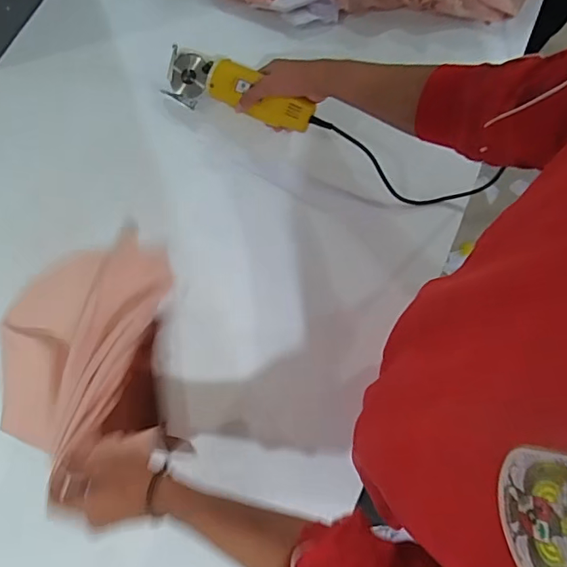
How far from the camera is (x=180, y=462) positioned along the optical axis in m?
0.579

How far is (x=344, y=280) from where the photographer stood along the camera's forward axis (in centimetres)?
70.3

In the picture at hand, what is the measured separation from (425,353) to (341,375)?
0.274m

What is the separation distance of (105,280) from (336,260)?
33.3cm

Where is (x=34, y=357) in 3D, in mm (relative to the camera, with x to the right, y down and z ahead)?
(-341, 101, 588)

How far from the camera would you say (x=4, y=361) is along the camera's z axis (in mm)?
584

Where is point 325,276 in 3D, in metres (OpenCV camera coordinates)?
(0.053, -0.011, 0.700)

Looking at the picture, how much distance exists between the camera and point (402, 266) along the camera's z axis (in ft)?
2.344

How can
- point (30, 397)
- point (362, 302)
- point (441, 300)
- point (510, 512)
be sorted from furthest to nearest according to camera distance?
point (362, 302)
point (30, 397)
point (441, 300)
point (510, 512)

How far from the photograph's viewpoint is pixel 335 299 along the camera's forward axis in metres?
0.697

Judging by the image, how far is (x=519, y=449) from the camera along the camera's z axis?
0.240 m

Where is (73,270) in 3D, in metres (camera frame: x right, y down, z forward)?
(-0.296, -0.018, 0.608)

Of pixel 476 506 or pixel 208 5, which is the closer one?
pixel 476 506

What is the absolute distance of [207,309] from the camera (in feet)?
2.151

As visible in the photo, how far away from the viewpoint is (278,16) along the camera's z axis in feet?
2.596

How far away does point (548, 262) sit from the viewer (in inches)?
11.54

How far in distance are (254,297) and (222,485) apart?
9.94 inches

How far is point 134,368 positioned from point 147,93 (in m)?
0.456

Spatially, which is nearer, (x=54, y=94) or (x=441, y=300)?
(x=441, y=300)

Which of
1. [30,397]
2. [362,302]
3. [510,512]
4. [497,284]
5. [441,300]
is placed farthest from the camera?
[362,302]

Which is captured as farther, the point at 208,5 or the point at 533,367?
the point at 208,5

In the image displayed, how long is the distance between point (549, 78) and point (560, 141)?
54 millimetres

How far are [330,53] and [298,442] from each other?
0.643 m
